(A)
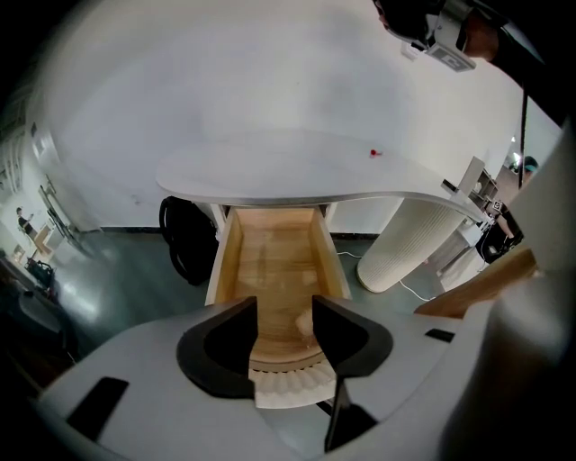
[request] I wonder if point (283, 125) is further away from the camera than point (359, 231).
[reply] No.
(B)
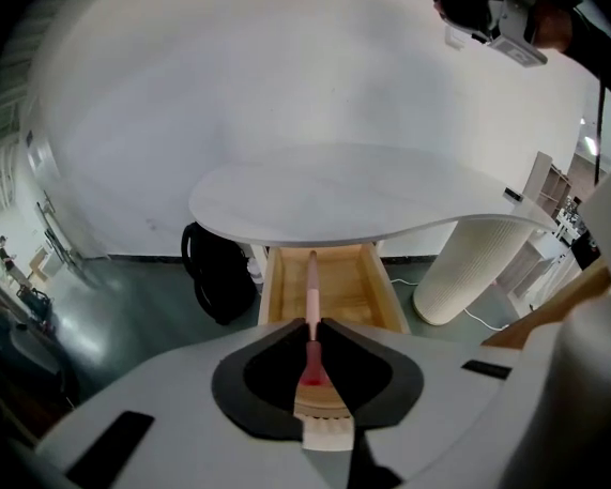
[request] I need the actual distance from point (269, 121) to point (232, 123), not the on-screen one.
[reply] Roughly 16.1 centimeters in a straight line.
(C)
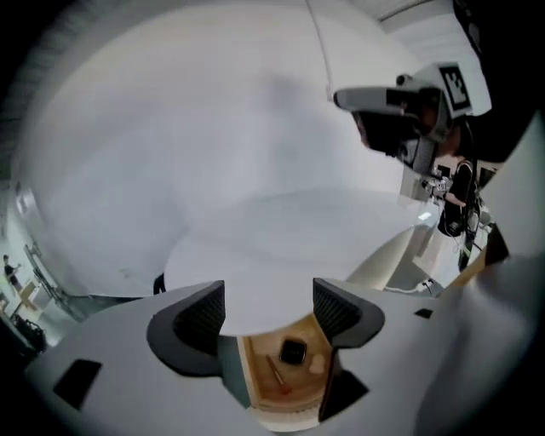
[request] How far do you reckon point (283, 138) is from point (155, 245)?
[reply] Close to 99.3 centimeters.
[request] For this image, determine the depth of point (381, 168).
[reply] Around 82.9 centimeters.
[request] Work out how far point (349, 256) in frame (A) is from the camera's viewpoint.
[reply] It's 93.9 centimeters away.
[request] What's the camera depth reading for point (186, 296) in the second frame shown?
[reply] Roughly 87.9 centimeters.
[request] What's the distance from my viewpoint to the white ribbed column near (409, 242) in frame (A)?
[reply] About 47.7 centimeters from the camera.
